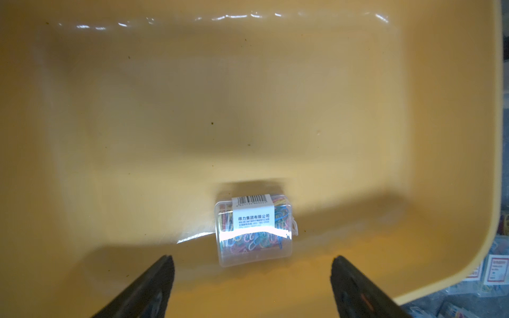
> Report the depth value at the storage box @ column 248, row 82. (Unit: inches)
6.4 inches
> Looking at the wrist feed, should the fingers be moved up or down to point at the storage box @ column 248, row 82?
up
